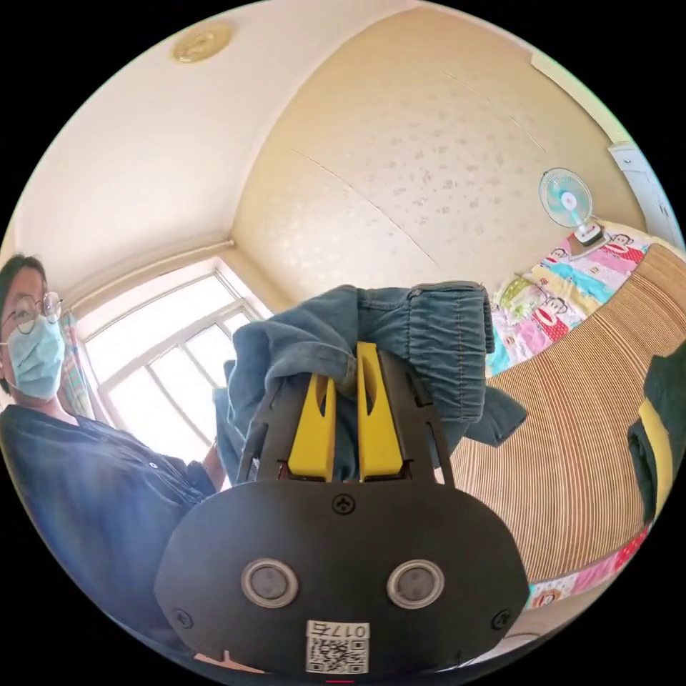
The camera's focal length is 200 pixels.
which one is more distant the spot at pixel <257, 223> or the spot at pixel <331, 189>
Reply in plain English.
When the spot at pixel <257, 223> and the spot at pixel <331, 189> are compared by camera distance, the farther is the spot at pixel <257, 223>.
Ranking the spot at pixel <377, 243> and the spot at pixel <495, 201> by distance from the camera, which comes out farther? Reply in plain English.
From the camera's viewpoint, the farther of the spot at pixel <377, 243> and the spot at pixel <495, 201> is the spot at pixel <377, 243>.
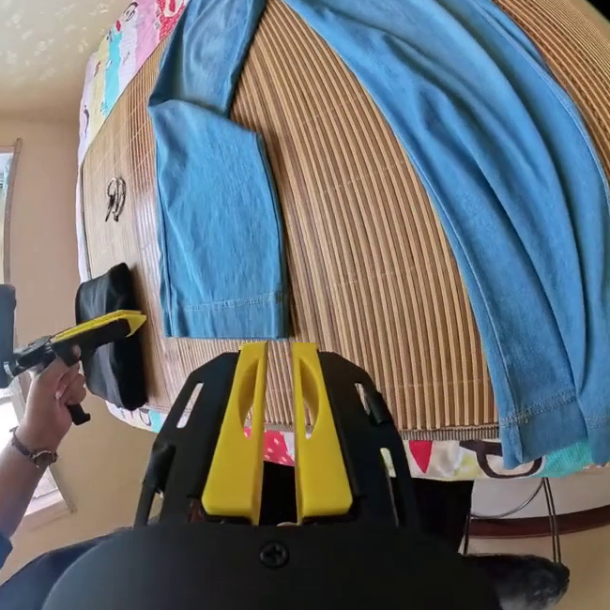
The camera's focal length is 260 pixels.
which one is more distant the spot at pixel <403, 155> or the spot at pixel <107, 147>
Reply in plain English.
When the spot at pixel <403, 155> and the spot at pixel <107, 147> are compared by camera distance, the farther is the spot at pixel <107, 147>.
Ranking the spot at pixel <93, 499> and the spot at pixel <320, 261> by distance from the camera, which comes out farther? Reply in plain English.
From the camera's viewpoint, the farther of the spot at pixel <93, 499> and the spot at pixel <320, 261> is the spot at pixel <93, 499>.
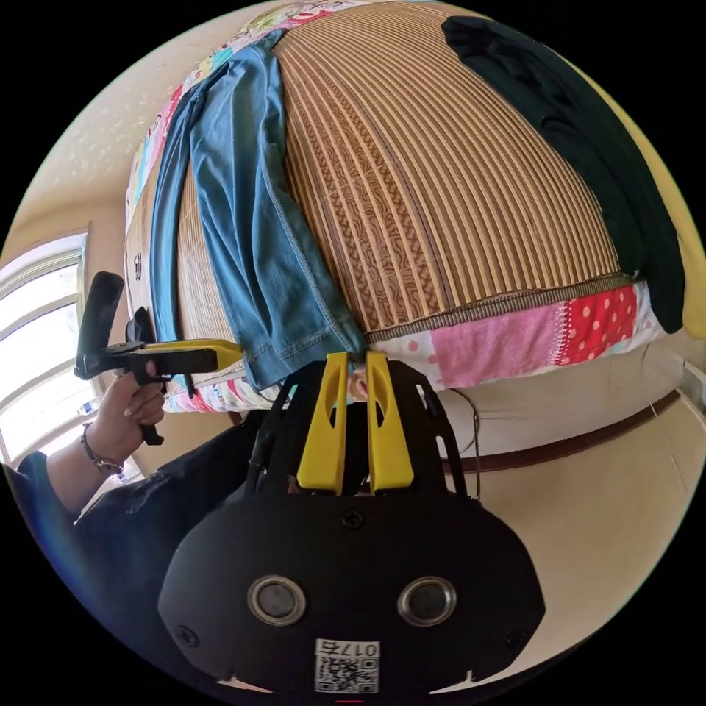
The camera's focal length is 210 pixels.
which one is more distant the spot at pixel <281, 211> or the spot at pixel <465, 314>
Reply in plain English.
When the spot at pixel <281, 211> and the spot at pixel <465, 314> are compared by camera distance, the farther is the spot at pixel <281, 211>.
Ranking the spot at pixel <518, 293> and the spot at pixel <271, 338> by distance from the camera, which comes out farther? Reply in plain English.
From the camera's viewpoint, the farther of the spot at pixel <518, 293> and the spot at pixel <271, 338> is the spot at pixel <271, 338>.
